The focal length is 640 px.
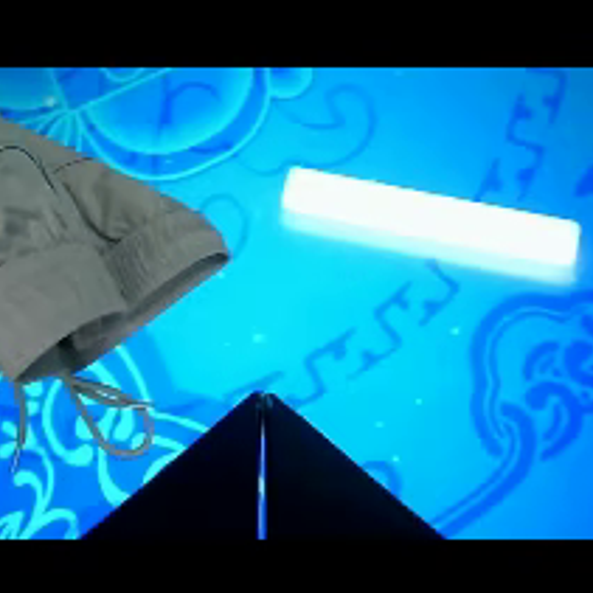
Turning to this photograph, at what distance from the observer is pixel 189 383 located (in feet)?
1.567

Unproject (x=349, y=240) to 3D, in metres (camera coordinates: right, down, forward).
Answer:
(0.041, -0.043, 0.499)

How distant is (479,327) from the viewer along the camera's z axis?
0.485 m

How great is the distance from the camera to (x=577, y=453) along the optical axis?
0.466 m

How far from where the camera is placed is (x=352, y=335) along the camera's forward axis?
1.588 ft

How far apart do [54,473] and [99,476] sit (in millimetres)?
34

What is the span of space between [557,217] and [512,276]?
0.188 feet

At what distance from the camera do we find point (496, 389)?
475mm

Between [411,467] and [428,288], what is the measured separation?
0.439 ft

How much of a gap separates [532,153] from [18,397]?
0.433 metres

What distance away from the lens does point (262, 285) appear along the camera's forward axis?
0.493 metres

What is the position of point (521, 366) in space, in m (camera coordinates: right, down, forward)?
(0.164, 0.052, 0.479)

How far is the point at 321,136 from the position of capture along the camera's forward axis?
1.695 ft

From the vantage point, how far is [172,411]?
0.473 meters

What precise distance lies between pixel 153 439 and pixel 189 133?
0.242m

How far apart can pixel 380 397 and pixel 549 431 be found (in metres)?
0.121

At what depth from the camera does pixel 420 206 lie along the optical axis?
505mm

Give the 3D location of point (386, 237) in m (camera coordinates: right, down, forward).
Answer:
(0.068, -0.045, 0.500)
